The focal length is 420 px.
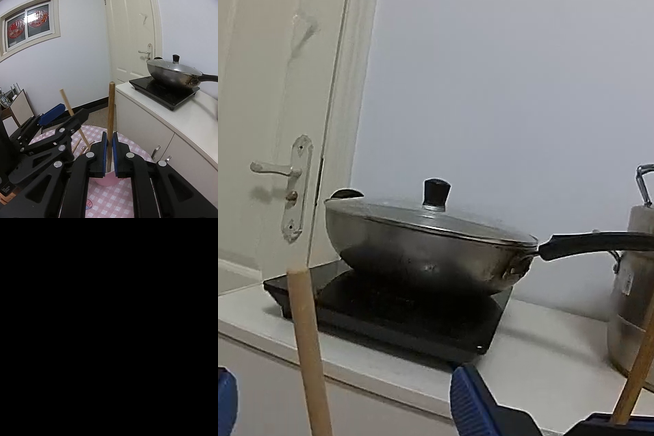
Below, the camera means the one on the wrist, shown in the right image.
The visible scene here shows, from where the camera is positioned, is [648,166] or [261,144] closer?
[648,166]

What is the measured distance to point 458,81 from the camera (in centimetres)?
85.9

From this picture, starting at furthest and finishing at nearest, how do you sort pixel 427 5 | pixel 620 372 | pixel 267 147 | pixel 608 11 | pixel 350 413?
pixel 267 147
pixel 427 5
pixel 608 11
pixel 620 372
pixel 350 413

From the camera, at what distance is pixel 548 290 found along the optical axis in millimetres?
841

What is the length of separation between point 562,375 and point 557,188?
0.42 metres

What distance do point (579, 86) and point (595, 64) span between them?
6.5 centimetres

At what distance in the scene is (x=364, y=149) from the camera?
0.92 meters

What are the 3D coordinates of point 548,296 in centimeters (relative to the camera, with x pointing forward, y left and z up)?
(83.9, -23.6, -15.2)

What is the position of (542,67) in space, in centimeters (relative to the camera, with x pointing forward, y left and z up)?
(81.6, -22.9, 30.8)

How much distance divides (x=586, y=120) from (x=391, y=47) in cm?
44.3

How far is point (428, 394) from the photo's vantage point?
0.38 meters

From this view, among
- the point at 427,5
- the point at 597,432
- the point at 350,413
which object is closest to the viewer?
the point at 597,432

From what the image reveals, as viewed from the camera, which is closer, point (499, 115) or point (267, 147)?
point (499, 115)

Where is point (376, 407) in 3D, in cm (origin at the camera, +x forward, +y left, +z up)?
(39.1, 5.5, -18.9)

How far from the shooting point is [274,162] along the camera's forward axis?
3.194ft

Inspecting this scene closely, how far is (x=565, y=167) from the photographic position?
814 mm

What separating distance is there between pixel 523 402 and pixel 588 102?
2.021 feet

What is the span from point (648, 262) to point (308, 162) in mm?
743

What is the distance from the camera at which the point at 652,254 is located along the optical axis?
50.4 cm

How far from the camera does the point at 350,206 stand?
0.57 m

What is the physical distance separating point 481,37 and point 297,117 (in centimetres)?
46.5

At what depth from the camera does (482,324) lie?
0.50 m
